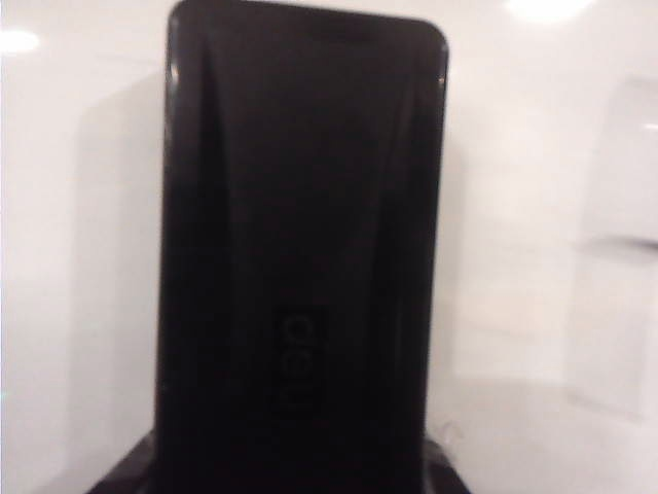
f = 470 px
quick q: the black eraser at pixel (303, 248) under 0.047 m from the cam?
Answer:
no
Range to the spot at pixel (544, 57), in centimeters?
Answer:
approx. 11.2 cm
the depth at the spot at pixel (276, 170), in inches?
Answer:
approx. 3.0 in
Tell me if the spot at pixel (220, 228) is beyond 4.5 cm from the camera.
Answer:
yes
